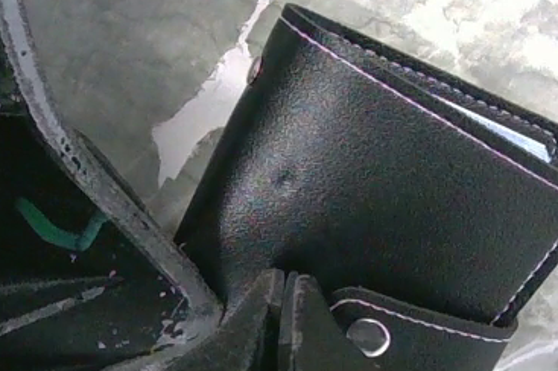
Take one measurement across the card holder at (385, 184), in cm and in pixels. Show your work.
Actual size ≈ 7.8 cm
Opposite edges: (224, 134), (543, 280)
Apparent size = √((543 - 224)² + (280 - 134)²) = 351 px
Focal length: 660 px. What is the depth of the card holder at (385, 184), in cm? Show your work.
Distance from the camera = focal length × actual size / apparent size = 660 × 7.8 / 351 = 14.7 cm
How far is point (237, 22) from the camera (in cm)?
15.1
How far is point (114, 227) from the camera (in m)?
0.118
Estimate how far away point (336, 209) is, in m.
0.144
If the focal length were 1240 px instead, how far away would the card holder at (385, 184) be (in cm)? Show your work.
Distance from the camera = focal length × actual size / apparent size = 1240 × 7.8 / 351 = 27.6 cm
